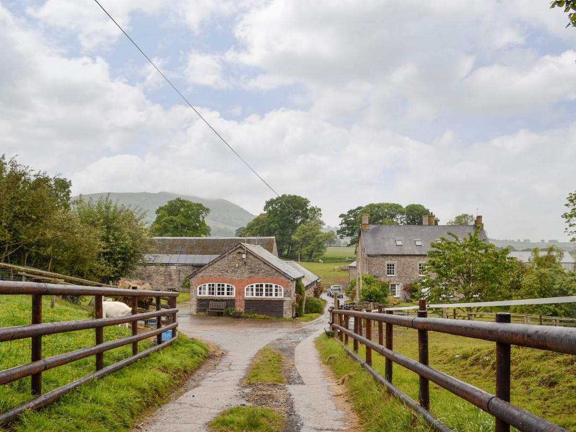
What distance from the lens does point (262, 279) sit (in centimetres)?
3722

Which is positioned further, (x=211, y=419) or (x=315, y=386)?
(x=315, y=386)

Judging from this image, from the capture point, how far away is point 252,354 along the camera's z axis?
12.6 metres

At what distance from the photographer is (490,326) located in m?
2.72

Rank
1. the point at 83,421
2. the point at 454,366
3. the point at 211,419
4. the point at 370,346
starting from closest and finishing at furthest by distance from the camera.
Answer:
1. the point at 83,421
2. the point at 211,419
3. the point at 370,346
4. the point at 454,366

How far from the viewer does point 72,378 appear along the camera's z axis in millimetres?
5184

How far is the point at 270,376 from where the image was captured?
8.14m

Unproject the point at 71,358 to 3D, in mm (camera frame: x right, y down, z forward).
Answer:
(-2134, 1406, 4523)

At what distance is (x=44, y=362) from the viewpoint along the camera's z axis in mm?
4051

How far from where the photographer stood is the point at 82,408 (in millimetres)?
4328

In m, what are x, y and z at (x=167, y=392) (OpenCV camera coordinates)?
(-1.70, 2.50, 6.50)

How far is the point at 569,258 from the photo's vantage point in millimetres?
72000

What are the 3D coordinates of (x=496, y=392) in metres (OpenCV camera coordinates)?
(1.19, 1.01, 2.62)

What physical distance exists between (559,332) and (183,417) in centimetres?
437

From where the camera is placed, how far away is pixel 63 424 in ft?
12.6

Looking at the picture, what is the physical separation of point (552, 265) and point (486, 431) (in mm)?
31645

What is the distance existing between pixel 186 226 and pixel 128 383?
2876 inches

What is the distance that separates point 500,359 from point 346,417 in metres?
3.12

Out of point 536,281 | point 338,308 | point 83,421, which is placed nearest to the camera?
point 83,421

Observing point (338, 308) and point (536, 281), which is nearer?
point (338, 308)

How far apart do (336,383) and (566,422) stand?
10.8ft

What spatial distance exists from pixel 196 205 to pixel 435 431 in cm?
7823

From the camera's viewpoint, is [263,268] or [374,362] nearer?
[374,362]
